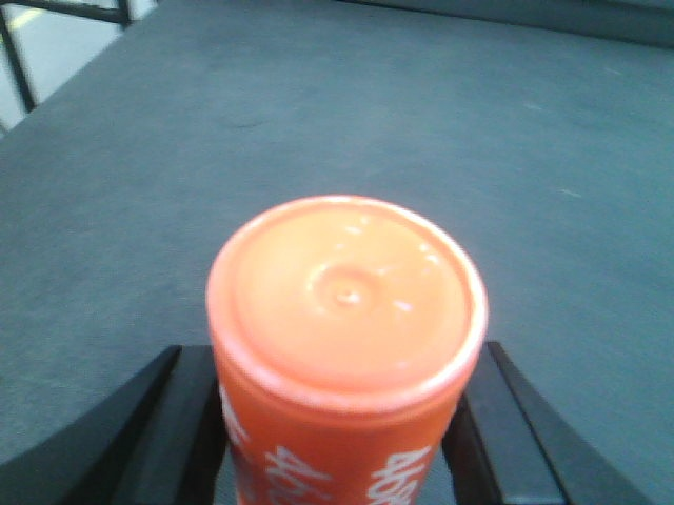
- Between the spot at pixel (590,315) and the spot at pixel (458,347), which is at greater depth?
- Probably the spot at pixel (590,315).
- Give the pixel coordinates of an orange cylinder. (Use "can't see it" if it's out of view.)
- (347,289)
